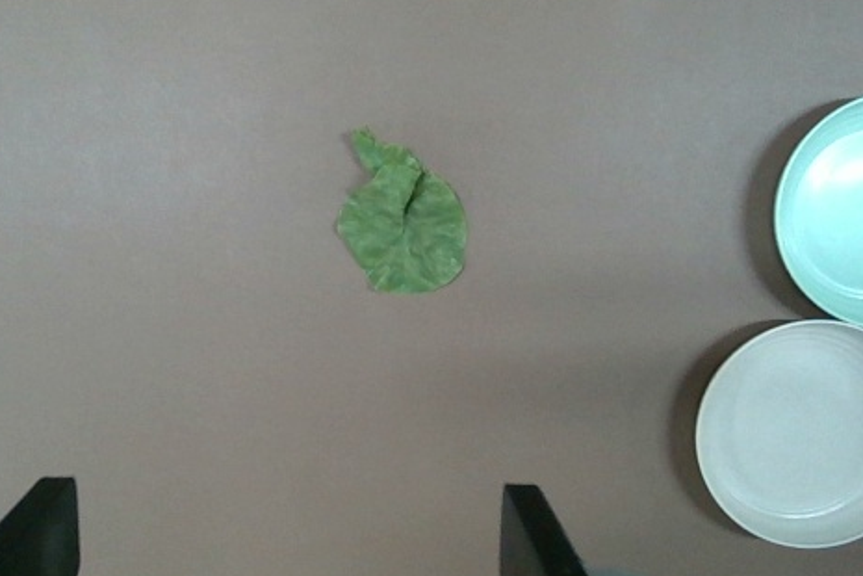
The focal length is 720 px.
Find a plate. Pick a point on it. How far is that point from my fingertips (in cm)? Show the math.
Where the fingertips would meet: at (291, 519), depth ≈ 16.4 cm
Plate: at (810, 417), depth ≈ 62.4 cm
Ahead = object depth − fingertip depth = 62.4 − 16.4 = 46.0 cm
Right of the fingertips ≈ 42.5 cm
Down from the fingertips ≈ 8.6 cm
Distance = √(ahead² + right² + down²) = √(46.0² + 42.5² + 8.6²) = 63.2 cm
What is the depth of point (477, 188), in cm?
62.4
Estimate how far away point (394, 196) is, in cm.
61.1
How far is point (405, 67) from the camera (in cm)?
61.8
